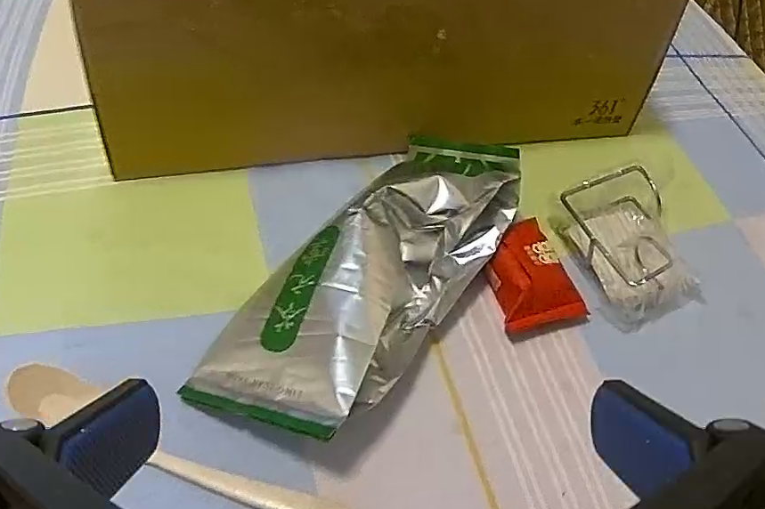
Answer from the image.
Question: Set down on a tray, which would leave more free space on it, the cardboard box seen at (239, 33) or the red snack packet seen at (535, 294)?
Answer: The red snack packet.

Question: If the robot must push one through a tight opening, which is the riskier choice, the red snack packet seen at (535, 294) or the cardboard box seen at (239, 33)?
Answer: The cardboard box.

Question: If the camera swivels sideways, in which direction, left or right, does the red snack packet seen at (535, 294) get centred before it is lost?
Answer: Right.

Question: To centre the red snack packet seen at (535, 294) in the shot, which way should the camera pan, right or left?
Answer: Right.

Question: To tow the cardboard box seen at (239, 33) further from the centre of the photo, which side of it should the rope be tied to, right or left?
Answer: Left.

